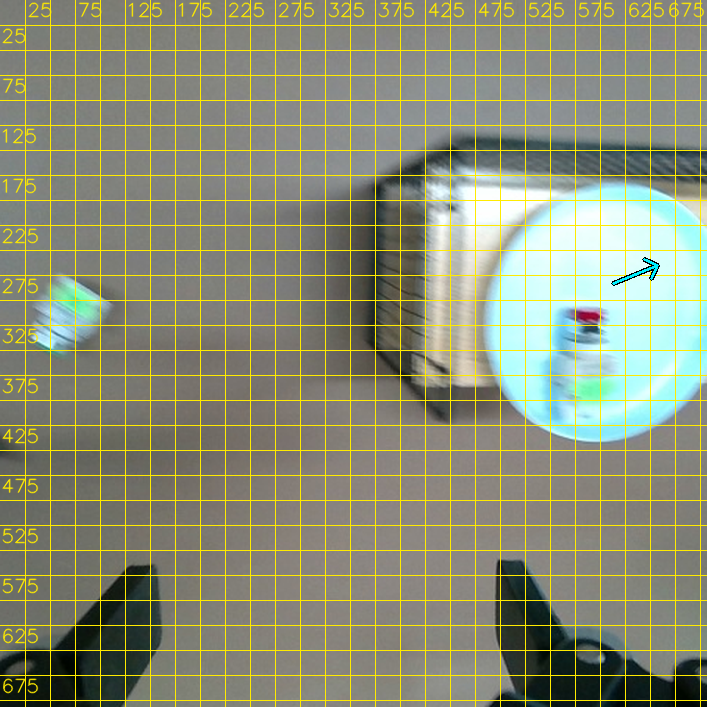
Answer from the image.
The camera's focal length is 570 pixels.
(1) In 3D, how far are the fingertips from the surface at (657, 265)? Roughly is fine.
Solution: Roughly 369mm.
